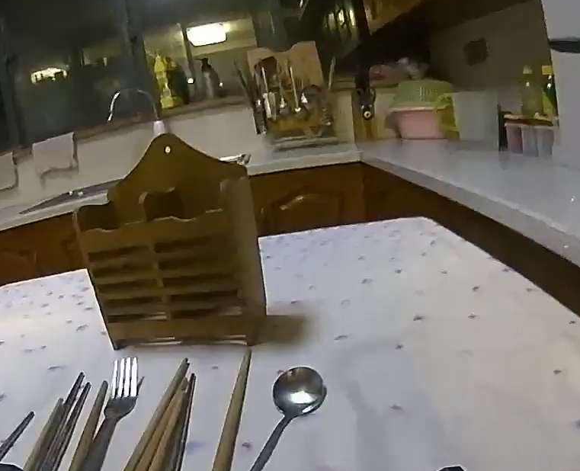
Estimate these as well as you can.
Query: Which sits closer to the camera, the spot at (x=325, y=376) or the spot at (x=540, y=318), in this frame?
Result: the spot at (x=325, y=376)
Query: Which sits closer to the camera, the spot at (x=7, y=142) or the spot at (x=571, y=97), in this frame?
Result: the spot at (x=571, y=97)
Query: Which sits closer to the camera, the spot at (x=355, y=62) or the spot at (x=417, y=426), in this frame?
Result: the spot at (x=417, y=426)
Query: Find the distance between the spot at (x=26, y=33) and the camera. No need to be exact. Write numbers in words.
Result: one hundred ninety-four centimetres
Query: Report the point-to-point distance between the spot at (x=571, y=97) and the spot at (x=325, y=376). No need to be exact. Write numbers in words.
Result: seventy-eight centimetres
